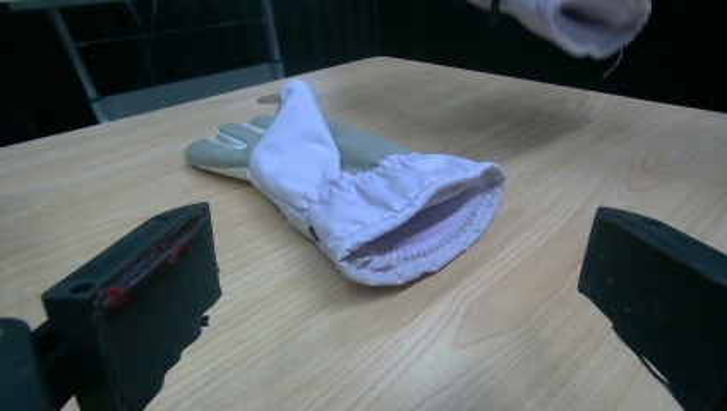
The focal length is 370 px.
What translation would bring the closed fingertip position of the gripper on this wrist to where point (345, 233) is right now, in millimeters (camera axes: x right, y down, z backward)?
(-18, 5, -51)

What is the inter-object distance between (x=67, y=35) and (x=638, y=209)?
119.9cm

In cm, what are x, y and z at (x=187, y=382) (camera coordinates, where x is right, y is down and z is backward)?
(-7.0, 7.0, -14.6)

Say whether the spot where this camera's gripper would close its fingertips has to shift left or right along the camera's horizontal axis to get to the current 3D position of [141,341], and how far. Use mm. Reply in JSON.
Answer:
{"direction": "left", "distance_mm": 48}

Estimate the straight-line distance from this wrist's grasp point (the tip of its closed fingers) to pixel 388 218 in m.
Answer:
0.053

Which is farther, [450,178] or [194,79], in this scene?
[194,79]

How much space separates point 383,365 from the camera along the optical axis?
147mm

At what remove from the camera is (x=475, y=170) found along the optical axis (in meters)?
0.199

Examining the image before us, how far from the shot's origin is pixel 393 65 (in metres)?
0.590

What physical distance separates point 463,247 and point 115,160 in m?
0.325

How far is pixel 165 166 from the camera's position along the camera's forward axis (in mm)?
323

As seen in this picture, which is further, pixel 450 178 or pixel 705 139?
pixel 705 139

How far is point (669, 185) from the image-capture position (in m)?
0.241

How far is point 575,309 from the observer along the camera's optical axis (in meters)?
0.164

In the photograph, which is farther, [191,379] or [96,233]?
[96,233]

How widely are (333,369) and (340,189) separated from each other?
93mm

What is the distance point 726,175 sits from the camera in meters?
0.246

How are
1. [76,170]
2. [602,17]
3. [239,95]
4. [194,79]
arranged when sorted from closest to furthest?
1. [602,17]
2. [76,170]
3. [239,95]
4. [194,79]

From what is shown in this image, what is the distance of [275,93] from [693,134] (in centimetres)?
44.7

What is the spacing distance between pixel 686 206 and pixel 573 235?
0.079m

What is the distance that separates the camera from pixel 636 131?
1.035ft

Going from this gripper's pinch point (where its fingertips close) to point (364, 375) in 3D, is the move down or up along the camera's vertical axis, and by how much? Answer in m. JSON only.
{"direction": "down", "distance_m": 0.059}

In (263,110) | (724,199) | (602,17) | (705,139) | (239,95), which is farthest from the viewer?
(239,95)

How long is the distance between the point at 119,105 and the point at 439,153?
1.103m

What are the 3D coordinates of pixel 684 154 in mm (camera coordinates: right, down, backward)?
(238, -38, -274)

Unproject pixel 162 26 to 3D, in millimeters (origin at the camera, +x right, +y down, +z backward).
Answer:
(-557, -496, -1020)

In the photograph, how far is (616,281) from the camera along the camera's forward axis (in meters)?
0.078
